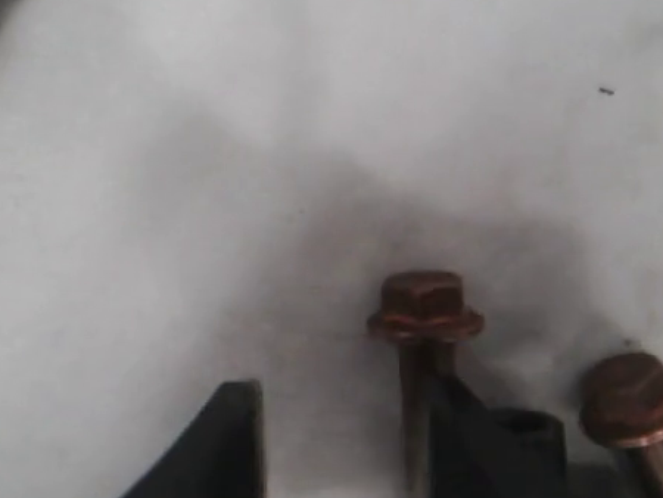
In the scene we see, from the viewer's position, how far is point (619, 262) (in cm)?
14.3

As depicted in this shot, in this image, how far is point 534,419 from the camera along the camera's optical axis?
137 millimetres

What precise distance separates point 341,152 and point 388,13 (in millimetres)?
27

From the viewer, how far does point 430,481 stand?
4.26 inches

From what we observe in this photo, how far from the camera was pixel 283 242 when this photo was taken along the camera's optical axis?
133mm

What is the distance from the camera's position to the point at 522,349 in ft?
0.463

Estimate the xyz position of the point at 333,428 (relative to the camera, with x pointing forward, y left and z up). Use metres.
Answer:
(0.137, 0.000, -0.033)

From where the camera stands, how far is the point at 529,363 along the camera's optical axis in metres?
0.141

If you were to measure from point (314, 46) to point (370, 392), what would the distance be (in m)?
0.065

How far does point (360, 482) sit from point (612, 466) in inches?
1.97

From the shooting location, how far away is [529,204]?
13.9cm

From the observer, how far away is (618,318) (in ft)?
0.470

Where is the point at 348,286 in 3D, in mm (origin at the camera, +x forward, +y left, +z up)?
(136, -3, -7)

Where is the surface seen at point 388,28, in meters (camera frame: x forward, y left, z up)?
(0.133, -0.010, 0.041)

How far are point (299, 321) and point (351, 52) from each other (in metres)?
0.050

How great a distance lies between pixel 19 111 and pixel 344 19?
0.059m

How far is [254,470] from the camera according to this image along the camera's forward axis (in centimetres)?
10.7

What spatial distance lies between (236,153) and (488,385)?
0.065 m
